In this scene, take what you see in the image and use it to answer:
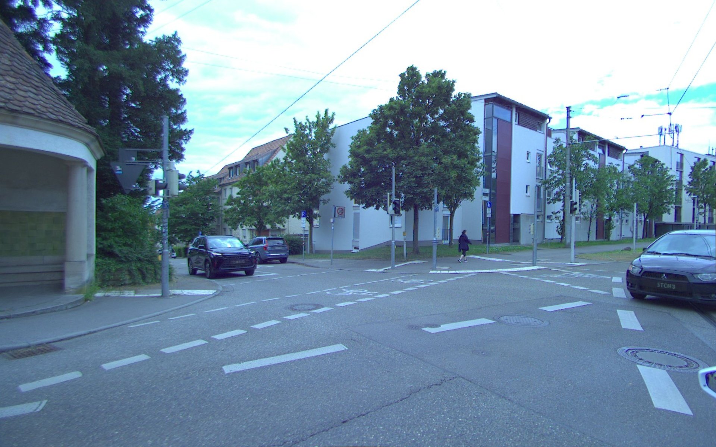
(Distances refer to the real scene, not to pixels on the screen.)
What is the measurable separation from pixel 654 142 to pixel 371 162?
2349 inches

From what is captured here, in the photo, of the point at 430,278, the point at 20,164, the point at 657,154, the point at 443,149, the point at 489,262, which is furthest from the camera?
the point at 657,154

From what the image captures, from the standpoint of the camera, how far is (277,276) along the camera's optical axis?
12.9 metres

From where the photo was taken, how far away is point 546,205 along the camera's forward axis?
34.7 meters

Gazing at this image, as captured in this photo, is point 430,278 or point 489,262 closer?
point 430,278

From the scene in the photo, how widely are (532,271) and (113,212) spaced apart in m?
13.3

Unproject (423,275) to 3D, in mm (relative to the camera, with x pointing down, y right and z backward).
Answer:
(1607, 2124, -12422)

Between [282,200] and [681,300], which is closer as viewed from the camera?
[681,300]

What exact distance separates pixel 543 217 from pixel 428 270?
24.9 meters

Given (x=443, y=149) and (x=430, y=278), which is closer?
(x=430, y=278)

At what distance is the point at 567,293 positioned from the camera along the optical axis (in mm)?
8142

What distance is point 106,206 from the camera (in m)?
10.2

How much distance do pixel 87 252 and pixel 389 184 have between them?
43.2 ft

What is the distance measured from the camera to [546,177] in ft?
99.1

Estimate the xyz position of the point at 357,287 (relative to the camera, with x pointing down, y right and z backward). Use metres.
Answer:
(1.55, -0.07, -9.70)

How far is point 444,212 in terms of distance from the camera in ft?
93.6

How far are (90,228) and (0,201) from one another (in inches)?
322

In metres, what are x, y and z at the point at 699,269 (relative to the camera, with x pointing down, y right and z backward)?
(0.82, 6.67, -7.24)

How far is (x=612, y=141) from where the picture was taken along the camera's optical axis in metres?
43.5

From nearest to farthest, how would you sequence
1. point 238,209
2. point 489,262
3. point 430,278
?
point 430,278
point 489,262
point 238,209

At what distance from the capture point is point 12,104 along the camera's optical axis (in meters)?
2.83

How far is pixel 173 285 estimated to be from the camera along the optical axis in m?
9.91

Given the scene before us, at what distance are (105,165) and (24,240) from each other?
30.8ft
